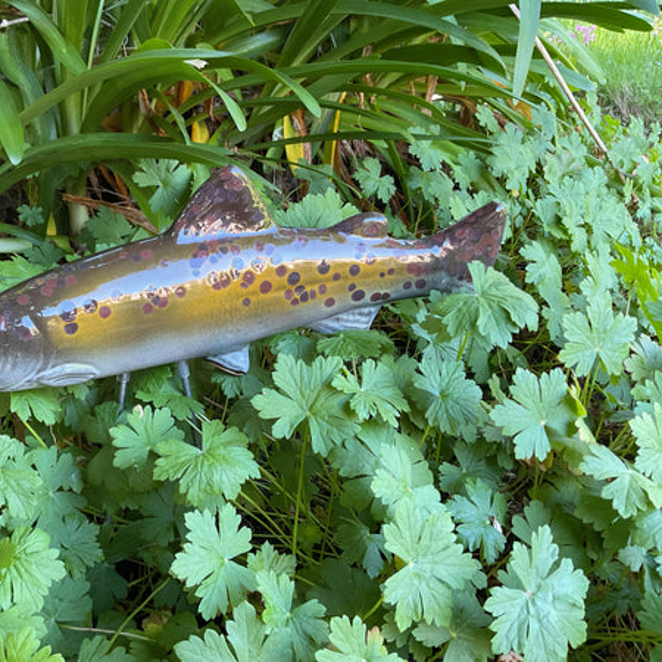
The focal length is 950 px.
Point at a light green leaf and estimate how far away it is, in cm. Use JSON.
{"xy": [425, 567], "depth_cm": 63.4}
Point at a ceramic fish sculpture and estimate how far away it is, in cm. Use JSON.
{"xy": [202, 294], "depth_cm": 70.8}
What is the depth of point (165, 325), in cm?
70.6
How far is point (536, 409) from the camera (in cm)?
71.7
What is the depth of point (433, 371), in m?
0.759
